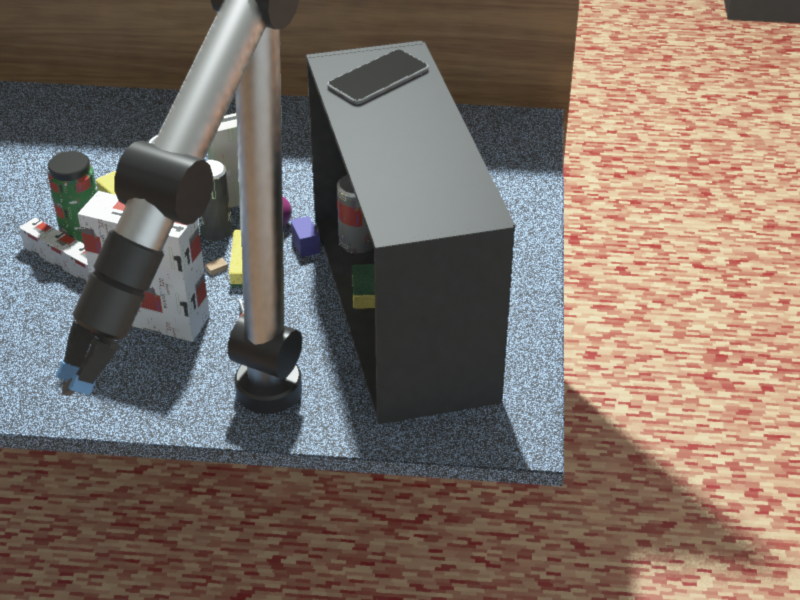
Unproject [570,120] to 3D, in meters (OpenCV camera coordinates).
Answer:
(0.479, -0.505, 3.768)

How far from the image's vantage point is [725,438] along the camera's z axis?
284.7 cm

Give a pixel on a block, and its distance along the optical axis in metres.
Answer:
(305, 236), 2.199 metres

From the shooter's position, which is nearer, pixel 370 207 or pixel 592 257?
pixel 370 207

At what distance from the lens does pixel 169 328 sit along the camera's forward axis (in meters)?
2.062

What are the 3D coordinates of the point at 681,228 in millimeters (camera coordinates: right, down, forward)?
(713, -181, 3395)

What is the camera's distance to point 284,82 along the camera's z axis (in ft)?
8.453

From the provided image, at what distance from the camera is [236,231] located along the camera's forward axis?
2223 mm

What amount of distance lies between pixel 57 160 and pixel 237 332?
502 millimetres

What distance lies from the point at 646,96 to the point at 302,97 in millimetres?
1570

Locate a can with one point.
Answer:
(217, 208)

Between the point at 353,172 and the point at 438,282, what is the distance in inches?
7.89

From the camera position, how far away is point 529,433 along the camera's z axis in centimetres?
191.8

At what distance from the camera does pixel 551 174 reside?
2.397 metres

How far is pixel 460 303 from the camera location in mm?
1815

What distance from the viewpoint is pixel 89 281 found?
4.812 ft

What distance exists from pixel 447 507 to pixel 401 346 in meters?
0.937

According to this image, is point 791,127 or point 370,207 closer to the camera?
point 370,207
